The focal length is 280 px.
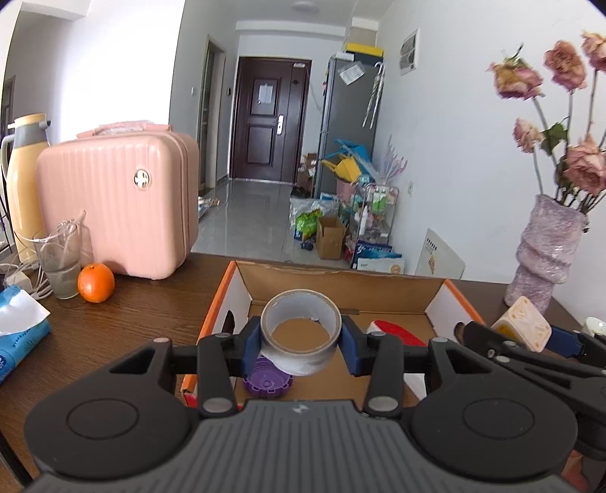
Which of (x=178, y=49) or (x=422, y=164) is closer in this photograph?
(x=422, y=164)

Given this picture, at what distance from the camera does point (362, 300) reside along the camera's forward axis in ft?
1.36

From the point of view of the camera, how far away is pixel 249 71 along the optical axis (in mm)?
3827

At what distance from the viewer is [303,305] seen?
0.16 meters

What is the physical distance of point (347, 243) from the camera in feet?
7.23

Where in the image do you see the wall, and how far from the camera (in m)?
[470, 215], 1.038 m

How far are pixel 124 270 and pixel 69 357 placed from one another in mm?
189

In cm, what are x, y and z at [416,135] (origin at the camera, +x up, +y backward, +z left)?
(76.7, -163.8, -75.5)

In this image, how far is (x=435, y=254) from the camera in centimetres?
129.1

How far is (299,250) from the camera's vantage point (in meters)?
2.42

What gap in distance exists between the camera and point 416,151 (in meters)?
1.66

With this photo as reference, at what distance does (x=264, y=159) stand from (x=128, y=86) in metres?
2.70

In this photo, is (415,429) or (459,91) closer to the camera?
(415,429)

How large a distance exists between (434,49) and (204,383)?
1.96m

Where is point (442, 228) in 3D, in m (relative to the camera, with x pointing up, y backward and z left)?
(0.122, -1.283, -0.697)

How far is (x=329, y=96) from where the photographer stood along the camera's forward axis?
254.0cm

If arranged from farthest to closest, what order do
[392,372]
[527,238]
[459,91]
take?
[459,91] → [527,238] → [392,372]

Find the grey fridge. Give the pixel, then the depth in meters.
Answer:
(350,72), 2.406 meters

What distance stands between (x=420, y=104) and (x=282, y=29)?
3.13 meters
